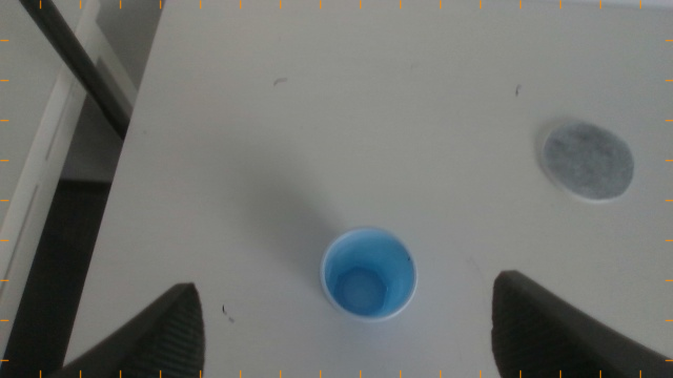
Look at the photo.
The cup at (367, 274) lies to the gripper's right.
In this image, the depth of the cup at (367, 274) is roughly 41.8 cm.
